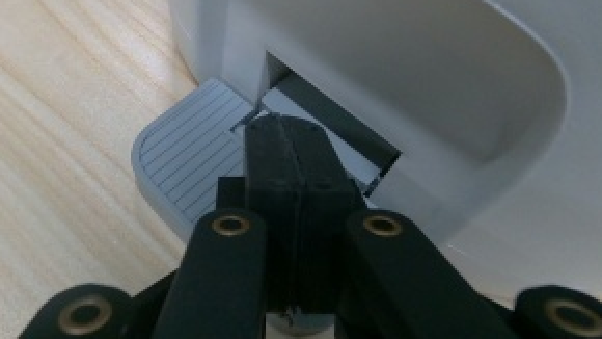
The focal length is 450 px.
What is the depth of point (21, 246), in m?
0.107
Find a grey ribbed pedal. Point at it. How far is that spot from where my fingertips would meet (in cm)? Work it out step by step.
Where the fingertips would meet: at (275, 159), depth: about 11.2 cm
Grey ribbed pedal: at (187, 146), depth: about 11.5 cm
Ahead = object depth - fingertip depth = 11.5 - 11.2 = 0.3 cm
Right of the fingertips: about -2.2 cm
Down from the fingertips: about -0.3 cm
Straight-line distance = sqrt(ahead^2 + right^2 + down^2) = sqrt(0.3^2 + (-2.2)^2 + (-0.3)^2) = 2.2 cm
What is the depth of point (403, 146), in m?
0.097
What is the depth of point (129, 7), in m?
0.161
